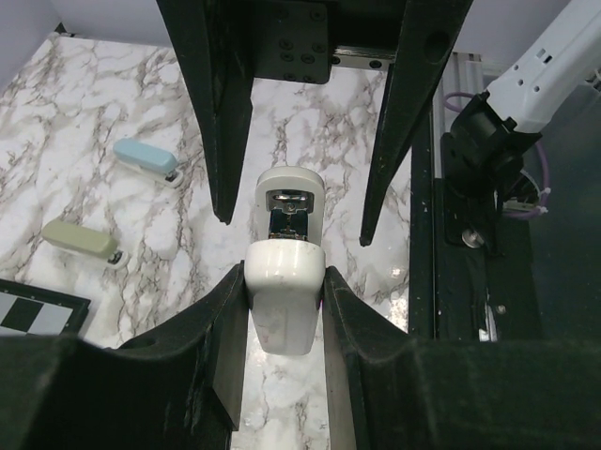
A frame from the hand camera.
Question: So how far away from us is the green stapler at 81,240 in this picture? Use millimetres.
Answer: Approx. 437 mm

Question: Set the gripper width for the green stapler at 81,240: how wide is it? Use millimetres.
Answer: Approx. 31 mm

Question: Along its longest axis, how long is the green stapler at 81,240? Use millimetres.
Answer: Approx. 106 mm

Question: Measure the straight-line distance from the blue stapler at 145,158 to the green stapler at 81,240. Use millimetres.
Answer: Approx. 136 mm

